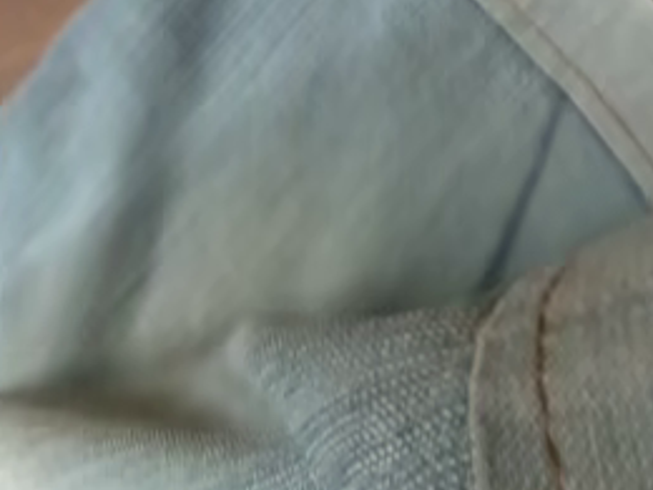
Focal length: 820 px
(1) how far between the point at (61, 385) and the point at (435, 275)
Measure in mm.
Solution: 140
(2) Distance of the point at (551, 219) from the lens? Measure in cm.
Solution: 21.2
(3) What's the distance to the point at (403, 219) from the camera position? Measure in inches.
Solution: 9.1
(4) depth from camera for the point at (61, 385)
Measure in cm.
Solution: 29.4
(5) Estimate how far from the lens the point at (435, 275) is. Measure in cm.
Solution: 22.8
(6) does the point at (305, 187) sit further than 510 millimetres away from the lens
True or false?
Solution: False.
